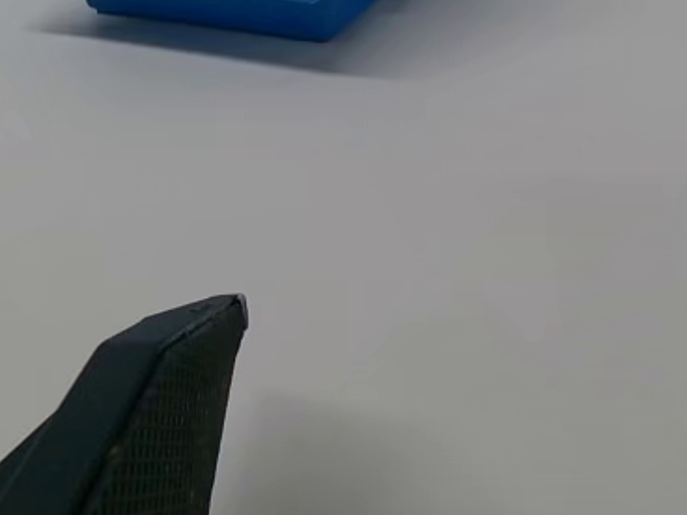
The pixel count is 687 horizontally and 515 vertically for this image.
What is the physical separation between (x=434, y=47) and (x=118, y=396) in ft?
0.59

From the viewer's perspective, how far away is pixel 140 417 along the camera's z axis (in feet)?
0.23

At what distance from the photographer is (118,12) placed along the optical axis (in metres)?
0.27

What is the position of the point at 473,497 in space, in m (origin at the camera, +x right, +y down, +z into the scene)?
(0.019, 0.035, 0.106)

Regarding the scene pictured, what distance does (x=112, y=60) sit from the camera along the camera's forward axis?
0.792 feet

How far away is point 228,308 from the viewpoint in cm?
9.7

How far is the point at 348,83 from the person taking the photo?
213 millimetres

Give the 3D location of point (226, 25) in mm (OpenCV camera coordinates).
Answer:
(-39, -78, 252)

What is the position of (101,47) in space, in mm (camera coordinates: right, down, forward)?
(-80, -70, 251)

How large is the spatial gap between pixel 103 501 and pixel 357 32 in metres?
0.20

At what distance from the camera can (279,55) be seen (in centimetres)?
23.4

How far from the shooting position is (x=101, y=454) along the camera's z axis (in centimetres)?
6.4

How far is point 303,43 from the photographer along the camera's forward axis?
0.787ft

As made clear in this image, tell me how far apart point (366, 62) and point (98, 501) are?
182 mm

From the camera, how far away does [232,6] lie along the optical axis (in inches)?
9.57

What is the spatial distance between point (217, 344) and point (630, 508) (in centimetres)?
6.2
